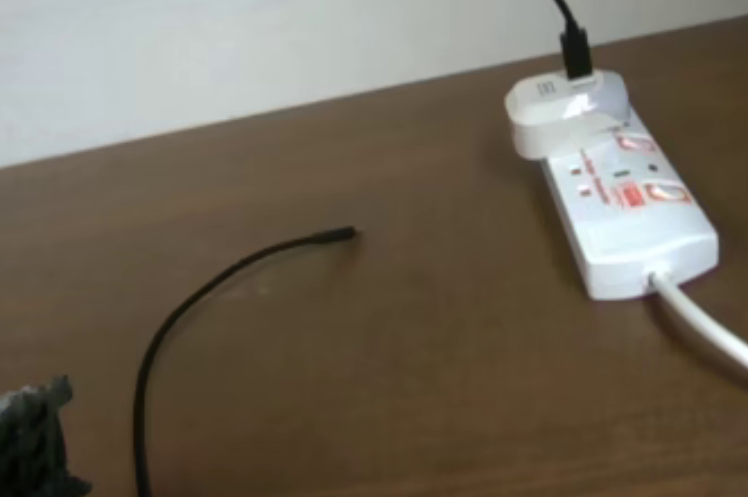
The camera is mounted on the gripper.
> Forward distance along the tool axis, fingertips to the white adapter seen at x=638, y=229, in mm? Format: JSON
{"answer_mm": 231}
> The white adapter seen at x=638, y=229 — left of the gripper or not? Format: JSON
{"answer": false}
